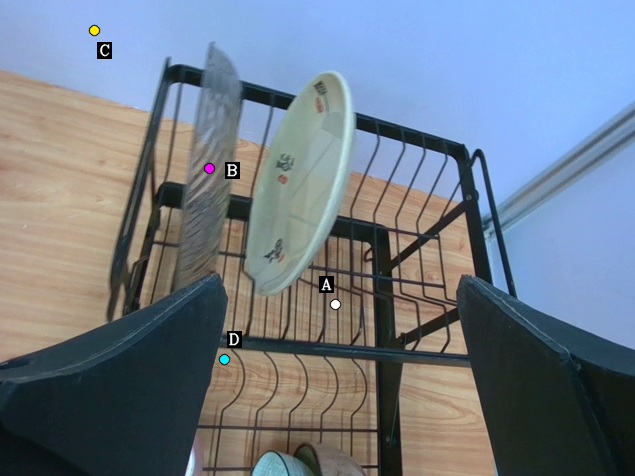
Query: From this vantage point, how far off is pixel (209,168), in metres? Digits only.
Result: 0.205
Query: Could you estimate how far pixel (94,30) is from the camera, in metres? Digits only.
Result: 0.490
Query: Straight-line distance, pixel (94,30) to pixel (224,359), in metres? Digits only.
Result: 0.395
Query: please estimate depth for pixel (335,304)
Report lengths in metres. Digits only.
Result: 0.547
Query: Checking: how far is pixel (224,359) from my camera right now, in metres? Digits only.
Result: 0.472
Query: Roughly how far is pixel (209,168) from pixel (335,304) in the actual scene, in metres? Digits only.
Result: 0.369
